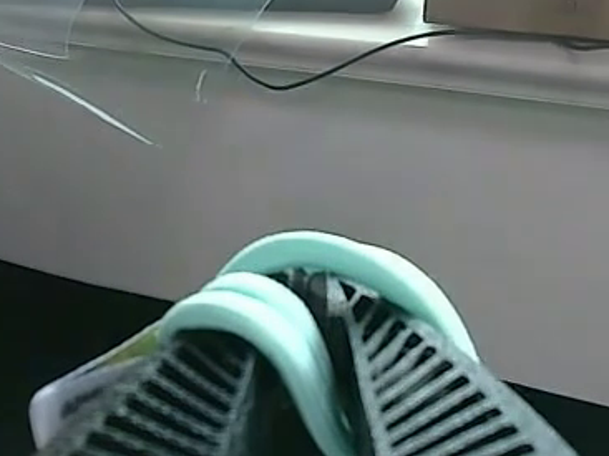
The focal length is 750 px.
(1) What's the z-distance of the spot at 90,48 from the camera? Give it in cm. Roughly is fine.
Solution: 54 cm.
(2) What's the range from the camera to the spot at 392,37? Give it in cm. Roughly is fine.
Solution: 44 cm.
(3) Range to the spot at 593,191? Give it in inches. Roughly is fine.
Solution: 18 in.
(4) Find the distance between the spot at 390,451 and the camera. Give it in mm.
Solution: 91 mm.
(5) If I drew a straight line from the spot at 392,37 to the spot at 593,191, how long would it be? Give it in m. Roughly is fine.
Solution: 0.16 m.
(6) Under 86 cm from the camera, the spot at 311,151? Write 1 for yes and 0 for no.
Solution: 1
